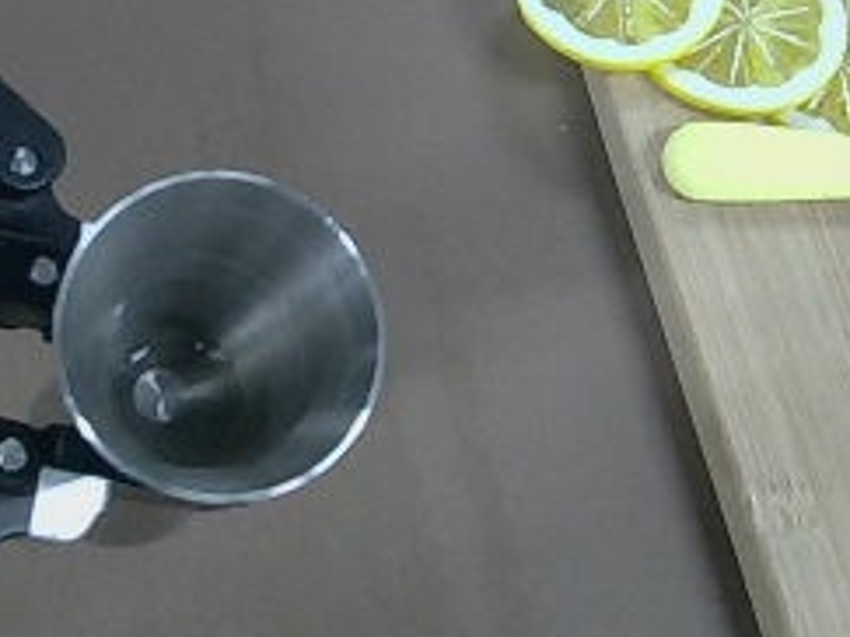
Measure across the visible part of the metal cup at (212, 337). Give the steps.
Actual size ≈ 4.8 cm
Edge pixels: (54, 337), (383, 337)
Size in pixels = 383 - 54 = 329 px
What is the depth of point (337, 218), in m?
0.450
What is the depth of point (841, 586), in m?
0.402
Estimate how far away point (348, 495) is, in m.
0.423
